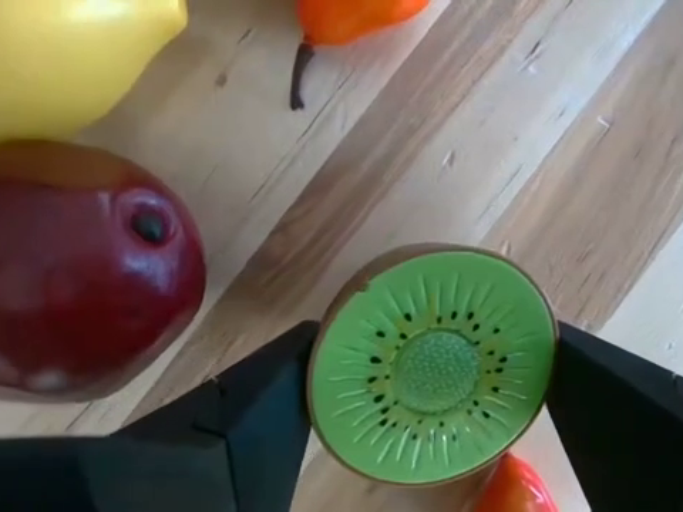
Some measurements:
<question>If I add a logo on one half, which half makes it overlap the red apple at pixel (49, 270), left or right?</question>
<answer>left</answer>
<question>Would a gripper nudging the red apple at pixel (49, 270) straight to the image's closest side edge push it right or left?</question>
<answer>left</answer>
